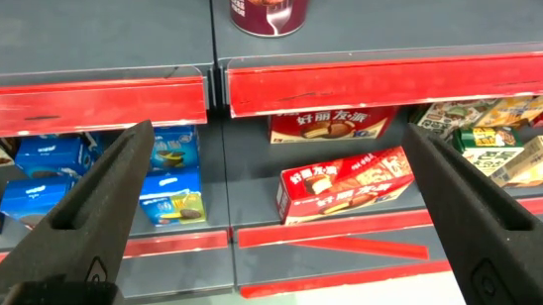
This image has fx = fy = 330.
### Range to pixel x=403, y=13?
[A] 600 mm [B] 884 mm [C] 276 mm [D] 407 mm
C

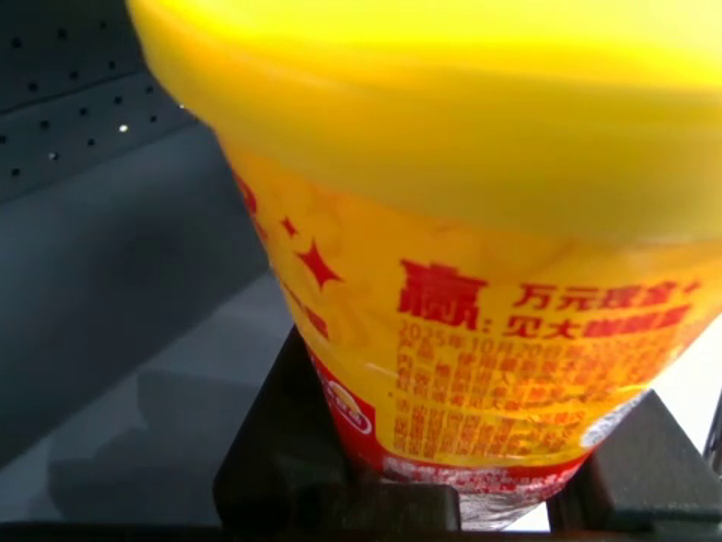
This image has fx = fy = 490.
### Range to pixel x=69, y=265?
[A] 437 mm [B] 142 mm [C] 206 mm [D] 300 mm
D

